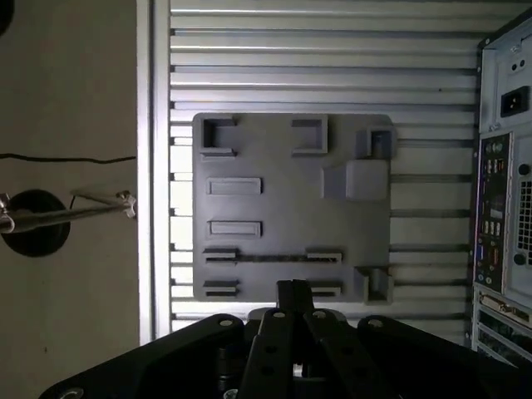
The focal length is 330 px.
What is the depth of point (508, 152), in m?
0.311
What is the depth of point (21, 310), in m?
1.156
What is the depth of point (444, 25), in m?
0.357
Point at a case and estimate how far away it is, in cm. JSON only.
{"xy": [502, 165], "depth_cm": 31.9}
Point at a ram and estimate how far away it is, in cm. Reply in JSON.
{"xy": [273, 258], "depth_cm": 36.0}
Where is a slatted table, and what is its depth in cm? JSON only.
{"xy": [332, 50], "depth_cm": 35.9}
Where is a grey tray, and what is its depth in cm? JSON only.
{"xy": [282, 209], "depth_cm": 35.8}
